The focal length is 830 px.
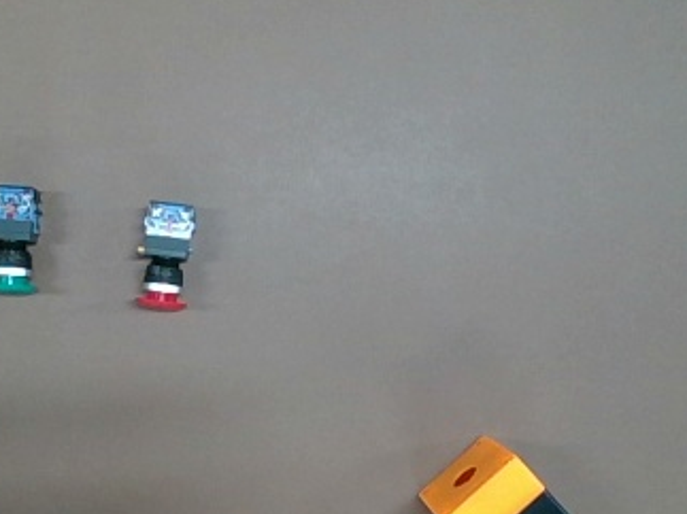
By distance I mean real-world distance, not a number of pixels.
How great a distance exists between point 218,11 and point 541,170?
27.8cm

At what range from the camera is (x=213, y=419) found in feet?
2.091

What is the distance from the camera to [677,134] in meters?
0.688

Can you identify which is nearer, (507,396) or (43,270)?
(43,270)

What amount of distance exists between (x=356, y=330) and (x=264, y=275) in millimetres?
84

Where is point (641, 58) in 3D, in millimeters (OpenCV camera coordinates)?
(227, -151, 684)

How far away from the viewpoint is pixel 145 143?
2.070 feet

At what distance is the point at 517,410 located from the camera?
67.0 cm

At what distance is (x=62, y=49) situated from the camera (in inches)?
24.51

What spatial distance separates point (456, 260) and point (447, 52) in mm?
159

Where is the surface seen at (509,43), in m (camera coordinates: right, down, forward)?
(0.124, -0.162, 0.670)

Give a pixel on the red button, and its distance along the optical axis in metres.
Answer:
(166,249), 0.603 metres

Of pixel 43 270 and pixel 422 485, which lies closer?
pixel 43 270

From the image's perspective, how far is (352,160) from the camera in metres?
0.653

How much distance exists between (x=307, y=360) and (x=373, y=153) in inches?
6.61

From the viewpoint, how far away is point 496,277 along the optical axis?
2.192 feet

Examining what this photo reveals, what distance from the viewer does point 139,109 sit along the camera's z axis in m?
0.630
